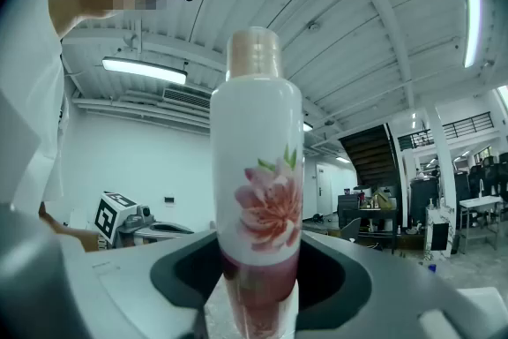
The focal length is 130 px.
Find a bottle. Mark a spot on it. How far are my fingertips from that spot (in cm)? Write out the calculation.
Where the fingertips would meet: at (253, 230), depth ≈ 10.7 cm
Bottle: at (256, 109), depth ≈ 7.0 cm
Ahead = object depth − fingertip depth = 7.0 − 10.7 = -3.7 cm
Right of the fingertips ≈ 0.4 cm
Down from the fingertips ≈ -8.5 cm
Distance = √(ahead² + right² + down²) = √((-3.7)² + 0.4² + (-8.5)²) = 9.3 cm
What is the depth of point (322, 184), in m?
4.906
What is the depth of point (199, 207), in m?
2.515
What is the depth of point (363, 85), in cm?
172.3
